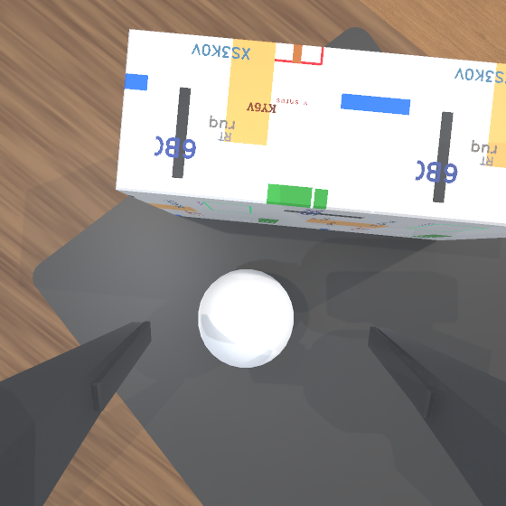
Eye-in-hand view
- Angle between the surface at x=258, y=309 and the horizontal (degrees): 25°
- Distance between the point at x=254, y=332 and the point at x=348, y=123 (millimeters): 89 millimetres
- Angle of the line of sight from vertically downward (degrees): 1°
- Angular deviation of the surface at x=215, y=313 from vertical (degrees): 53°
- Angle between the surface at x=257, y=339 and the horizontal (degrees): 16°
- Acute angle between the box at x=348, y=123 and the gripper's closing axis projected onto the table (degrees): 4°
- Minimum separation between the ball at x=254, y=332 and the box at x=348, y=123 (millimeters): 27 millimetres
